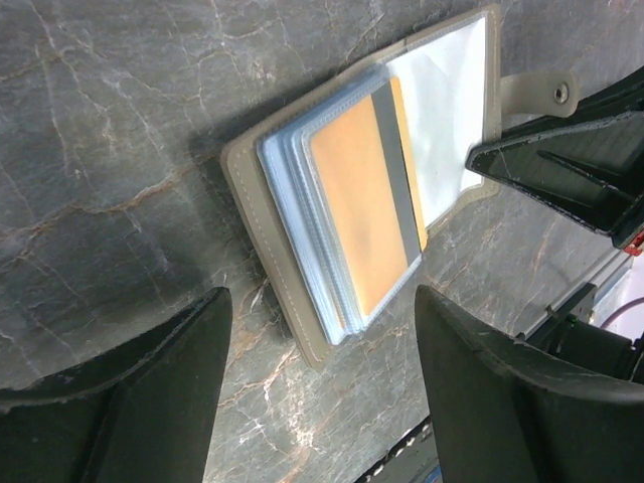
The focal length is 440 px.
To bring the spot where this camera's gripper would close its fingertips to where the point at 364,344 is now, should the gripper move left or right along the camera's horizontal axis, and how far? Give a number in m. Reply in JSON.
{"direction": "right", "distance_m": 0.023}

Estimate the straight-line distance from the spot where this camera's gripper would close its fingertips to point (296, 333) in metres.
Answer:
0.030

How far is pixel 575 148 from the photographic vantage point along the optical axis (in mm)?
210

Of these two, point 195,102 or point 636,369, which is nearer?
point 195,102

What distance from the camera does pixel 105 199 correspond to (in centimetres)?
12.3

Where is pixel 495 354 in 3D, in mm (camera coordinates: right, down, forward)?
(35, 23, 88)

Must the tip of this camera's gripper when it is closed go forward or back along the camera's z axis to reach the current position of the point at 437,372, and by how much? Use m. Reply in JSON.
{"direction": "back", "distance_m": 0.031}

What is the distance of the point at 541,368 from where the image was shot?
7.9 centimetres

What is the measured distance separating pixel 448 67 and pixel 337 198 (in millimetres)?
93

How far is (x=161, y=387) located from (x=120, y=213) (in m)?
0.061

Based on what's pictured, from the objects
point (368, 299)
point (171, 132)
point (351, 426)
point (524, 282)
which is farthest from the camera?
point (524, 282)

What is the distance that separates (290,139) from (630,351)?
418mm

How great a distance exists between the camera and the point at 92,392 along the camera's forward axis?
0.066 meters

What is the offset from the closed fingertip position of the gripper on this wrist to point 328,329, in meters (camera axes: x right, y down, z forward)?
(0.003, 0.017, 0.029)

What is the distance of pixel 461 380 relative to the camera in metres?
0.097

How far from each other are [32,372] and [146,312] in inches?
1.33

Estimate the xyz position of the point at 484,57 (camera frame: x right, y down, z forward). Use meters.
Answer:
(0.079, -0.089, 0.210)

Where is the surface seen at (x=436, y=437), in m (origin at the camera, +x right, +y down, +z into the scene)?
(0.032, 0.055, 0.121)

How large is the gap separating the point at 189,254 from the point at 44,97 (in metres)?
0.060

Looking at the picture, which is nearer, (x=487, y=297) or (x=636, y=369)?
(x=487, y=297)

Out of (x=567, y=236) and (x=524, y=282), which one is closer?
(x=524, y=282)

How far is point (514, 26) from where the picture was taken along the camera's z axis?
9.62 inches

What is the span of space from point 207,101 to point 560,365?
4.64 inches

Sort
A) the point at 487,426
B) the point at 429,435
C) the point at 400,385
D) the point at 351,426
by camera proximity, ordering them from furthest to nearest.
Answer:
1. the point at 429,435
2. the point at 400,385
3. the point at 351,426
4. the point at 487,426

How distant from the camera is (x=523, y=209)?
1.054 ft

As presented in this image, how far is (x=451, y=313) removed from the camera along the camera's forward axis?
114 millimetres

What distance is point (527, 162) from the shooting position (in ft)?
0.733
